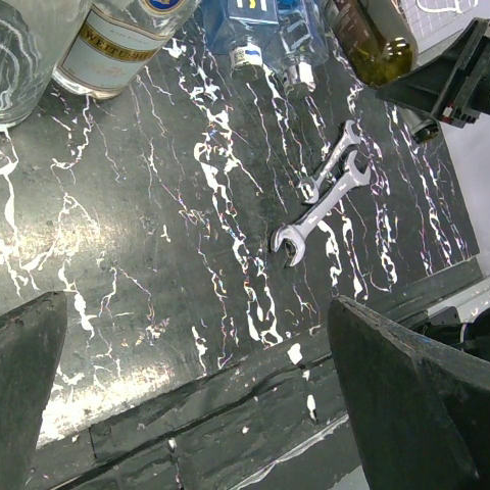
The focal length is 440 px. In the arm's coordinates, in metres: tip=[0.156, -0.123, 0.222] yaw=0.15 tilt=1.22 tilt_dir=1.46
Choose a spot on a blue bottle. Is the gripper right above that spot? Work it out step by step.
Blue bottle: pixel (241, 25)
Spot straight below the gripper: (29, 336)
Gap right in the picture: about 0.145 m
Gap up in the picture: about 0.292 m
Picture right, in the arm's axes = (cos(yaw), sin(yaw)) = (cos(0.15), sin(0.15)) = (0.989, 0.149)
Picture up, in the arm's axes = (-sin(yaw), cos(yaw)) = (-0.149, 0.989)
Move = gap right * picture right + gap up * picture up = 0.145 * (0.989, 0.149) + 0.292 * (-0.149, 0.989) = (0.100, 0.310) m
Target = tip + move = (0.156, -0.123) + (0.100, 0.310) = (0.256, 0.187) m
Distance to move = sqrt(0.100^2 + 0.310^2) = 0.326 m
Lined up (within 0.02 m)? 0.326 >= 0.02, so no
